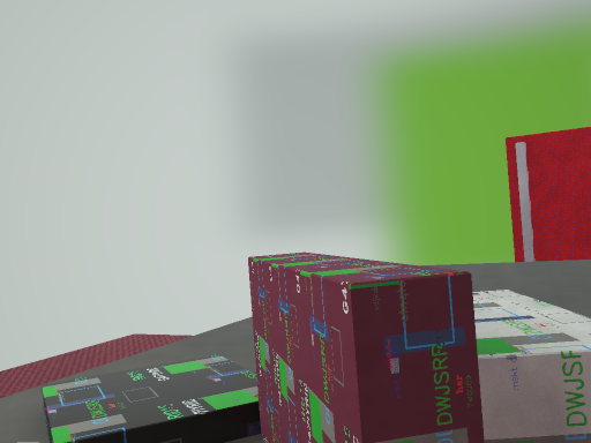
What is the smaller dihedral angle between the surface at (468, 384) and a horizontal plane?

90°

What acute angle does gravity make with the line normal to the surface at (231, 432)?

90°

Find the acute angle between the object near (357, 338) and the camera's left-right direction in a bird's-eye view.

77°

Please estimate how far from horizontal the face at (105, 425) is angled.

0°

